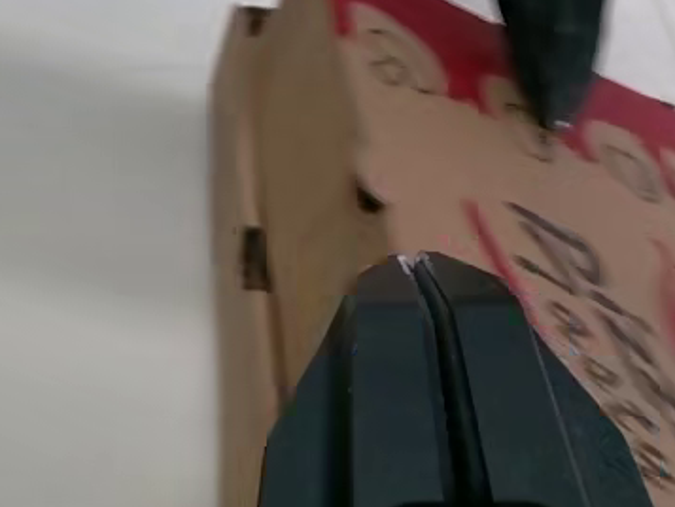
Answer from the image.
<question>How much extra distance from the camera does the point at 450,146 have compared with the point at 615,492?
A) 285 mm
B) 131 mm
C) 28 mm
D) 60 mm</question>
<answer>B</answer>
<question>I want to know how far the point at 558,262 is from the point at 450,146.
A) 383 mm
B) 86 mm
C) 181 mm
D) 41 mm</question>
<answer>D</answer>
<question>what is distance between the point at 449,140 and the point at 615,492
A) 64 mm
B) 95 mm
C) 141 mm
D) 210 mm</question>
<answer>C</answer>
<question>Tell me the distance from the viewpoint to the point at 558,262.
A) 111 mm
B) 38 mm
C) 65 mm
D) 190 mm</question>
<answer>D</answer>
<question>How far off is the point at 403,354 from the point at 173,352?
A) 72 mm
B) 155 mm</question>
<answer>B</answer>
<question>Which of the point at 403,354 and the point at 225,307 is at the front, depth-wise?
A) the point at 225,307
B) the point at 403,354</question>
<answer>B</answer>
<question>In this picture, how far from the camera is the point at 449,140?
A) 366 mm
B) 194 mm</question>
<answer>B</answer>
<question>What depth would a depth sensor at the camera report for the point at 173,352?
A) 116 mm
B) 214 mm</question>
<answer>B</answer>
